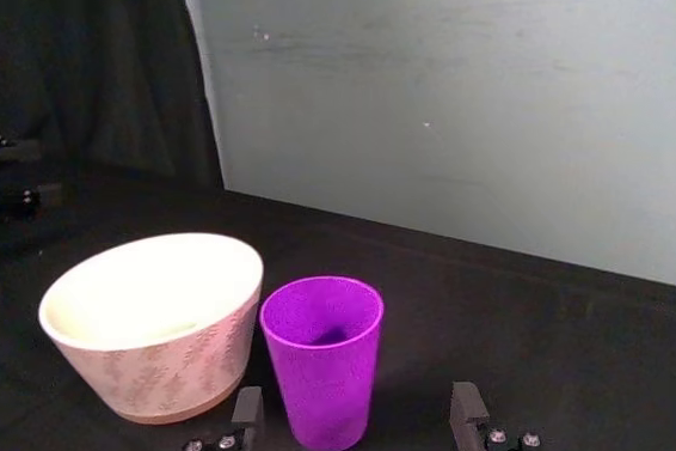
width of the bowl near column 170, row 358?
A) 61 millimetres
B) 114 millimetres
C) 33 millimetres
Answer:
B
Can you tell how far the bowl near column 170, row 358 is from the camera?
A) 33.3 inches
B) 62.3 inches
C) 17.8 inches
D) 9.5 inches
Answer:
D
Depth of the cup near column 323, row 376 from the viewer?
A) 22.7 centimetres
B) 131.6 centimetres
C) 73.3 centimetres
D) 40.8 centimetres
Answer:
A
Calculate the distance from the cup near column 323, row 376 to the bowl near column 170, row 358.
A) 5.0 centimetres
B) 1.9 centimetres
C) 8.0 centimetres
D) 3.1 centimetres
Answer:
C
